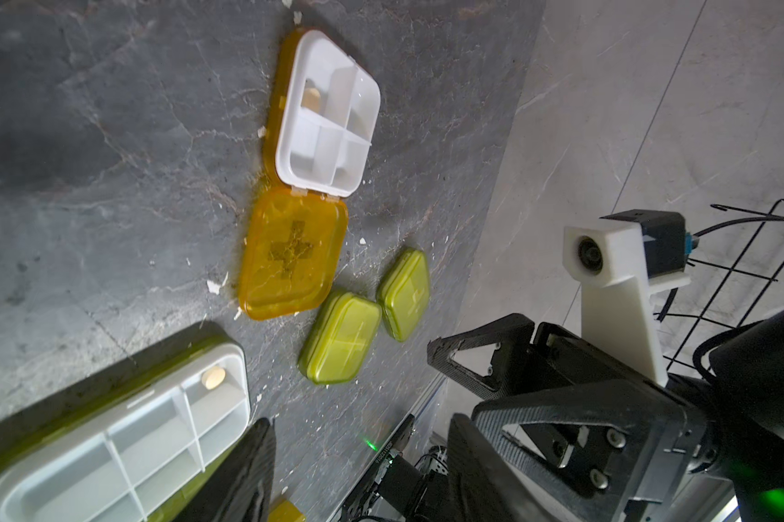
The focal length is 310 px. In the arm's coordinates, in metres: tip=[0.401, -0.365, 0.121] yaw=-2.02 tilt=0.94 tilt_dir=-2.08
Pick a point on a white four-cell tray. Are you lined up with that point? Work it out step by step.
White four-cell tray: at (70, 498)
Spot straight below the gripper: (189, 309)
Offset right in the picture ≈ -0.063 m
Offset up in the picture ≈ -0.042 m
Picture right, in the arm's axes = (cos(yaw), sin(yaw)) = (cos(-2.02), sin(-2.02)) = (-0.434, -0.901)
Picture up, in the arm's axes = (-sin(yaw), cos(yaw)) = (0.901, -0.434)
Move = offset right * picture right + offset up * picture up = -0.063 * (-0.434, -0.901) + (-0.042) * (0.901, -0.434) = (-0.010, 0.075) m
Goal = tip + move = (0.401, -0.365) + (-0.010, 0.075) = (0.391, -0.290) m
Distance to move = sqrt((-0.010)^2 + 0.075^2) = 0.076 m
Lined up (within 0.02 m)? 0.076 >= 0.02, so no
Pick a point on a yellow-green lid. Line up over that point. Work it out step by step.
Yellow-green lid: at (403, 290)
Spot straight below the gripper: (189, 309)
Offset right in the picture ≈ 0.181 m
Offset up in the picture ≈ -0.083 m, after correcting for the viewing angle (in raw pixels, the point is above the landing spot)
Picture right, in the arm's axes = (cos(yaw), sin(yaw)) = (cos(-2.02), sin(-2.02)) = (-0.434, -0.901)
Picture up, in the arm's axes = (-sin(yaw), cos(yaw)) = (0.901, -0.434)
Move = offset right * picture right + offset up * picture up = 0.181 * (-0.434, -0.901) + (-0.083) * (0.901, -0.434) = (-0.153, -0.127) m
Goal = tip + move = (0.401, -0.365) + (-0.153, -0.127) = (0.248, -0.492) m
Distance to move = sqrt((-0.153)^2 + (-0.127)^2) = 0.199 m
Lined up to begin with (within 0.02 m)? 0.199 >= 0.02, so no
